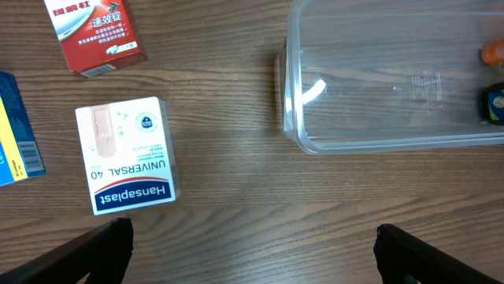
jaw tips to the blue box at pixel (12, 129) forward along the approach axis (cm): 15.7
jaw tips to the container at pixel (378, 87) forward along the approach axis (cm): 24.4
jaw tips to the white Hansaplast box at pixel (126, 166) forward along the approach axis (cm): 14.6
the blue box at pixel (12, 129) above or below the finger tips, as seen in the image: above
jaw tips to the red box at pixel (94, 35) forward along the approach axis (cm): 20.4
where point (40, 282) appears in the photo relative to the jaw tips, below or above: below
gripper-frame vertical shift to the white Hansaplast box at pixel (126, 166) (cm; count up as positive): -6.0
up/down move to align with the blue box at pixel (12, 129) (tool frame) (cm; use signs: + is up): -2.6
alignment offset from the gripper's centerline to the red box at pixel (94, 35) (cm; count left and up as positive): (15.8, 5.7)
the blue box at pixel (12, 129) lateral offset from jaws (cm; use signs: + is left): 23.6
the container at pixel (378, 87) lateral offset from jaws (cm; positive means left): -15.6
